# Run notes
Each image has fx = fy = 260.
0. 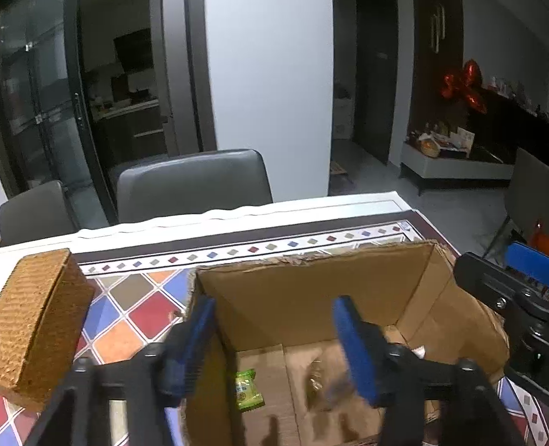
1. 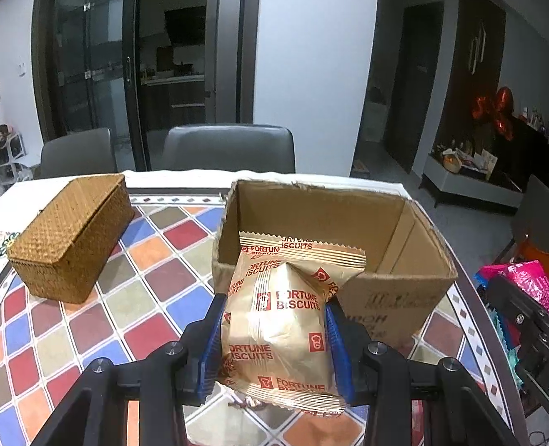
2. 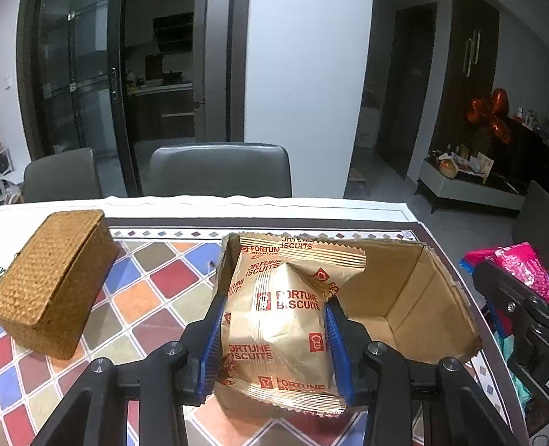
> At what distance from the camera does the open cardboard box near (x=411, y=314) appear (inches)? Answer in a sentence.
The estimated depth of the open cardboard box near (x=411, y=314) from the camera is 10.7 inches.
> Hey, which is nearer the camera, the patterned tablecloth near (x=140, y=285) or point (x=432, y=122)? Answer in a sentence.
Of the patterned tablecloth near (x=140, y=285) and point (x=432, y=122), nearest the camera position is the patterned tablecloth near (x=140, y=285).
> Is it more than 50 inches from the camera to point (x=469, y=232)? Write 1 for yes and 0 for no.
1
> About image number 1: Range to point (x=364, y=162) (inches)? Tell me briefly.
In camera coordinates, point (x=364, y=162) has a depth of 105.1 inches.
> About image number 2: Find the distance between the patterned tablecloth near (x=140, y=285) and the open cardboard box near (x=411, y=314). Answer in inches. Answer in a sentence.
The distance from the patterned tablecloth near (x=140, y=285) to the open cardboard box near (x=411, y=314) is 15.7 inches.
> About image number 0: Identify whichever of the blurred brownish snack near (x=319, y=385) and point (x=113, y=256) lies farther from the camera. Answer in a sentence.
Between the blurred brownish snack near (x=319, y=385) and point (x=113, y=256), the one lying at greater depth is point (x=113, y=256).
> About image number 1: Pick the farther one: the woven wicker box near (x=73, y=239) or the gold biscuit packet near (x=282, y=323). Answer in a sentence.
Given the woven wicker box near (x=73, y=239) and the gold biscuit packet near (x=282, y=323), the farther one from the lens is the woven wicker box.
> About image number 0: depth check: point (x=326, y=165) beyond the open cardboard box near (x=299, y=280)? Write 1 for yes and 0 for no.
1
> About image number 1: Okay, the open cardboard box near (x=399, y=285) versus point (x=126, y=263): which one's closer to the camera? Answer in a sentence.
Comparing how far the open cardboard box near (x=399, y=285) and point (x=126, y=263) are from the camera, the nearer is the open cardboard box near (x=399, y=285).
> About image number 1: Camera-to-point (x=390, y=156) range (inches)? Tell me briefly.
The camera sees point (x=390, y=156) at a depth of 116.4 inches.
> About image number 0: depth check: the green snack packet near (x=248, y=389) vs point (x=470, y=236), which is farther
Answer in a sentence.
Of the pair the green snack packet near (x=248, y=389) and point (x=470, y=236), the one farther out is point (x=470, y=236).
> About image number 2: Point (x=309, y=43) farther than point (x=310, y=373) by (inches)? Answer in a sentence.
Along the optical axis, point (x=309, y=43) is offset behind point (x=310, y=373) by 35.2 inches.
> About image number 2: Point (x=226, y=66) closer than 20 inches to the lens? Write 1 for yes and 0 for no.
0
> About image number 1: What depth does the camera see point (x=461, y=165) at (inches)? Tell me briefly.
The range from the camera to point (x=461, y=165) is 68.9 inches.
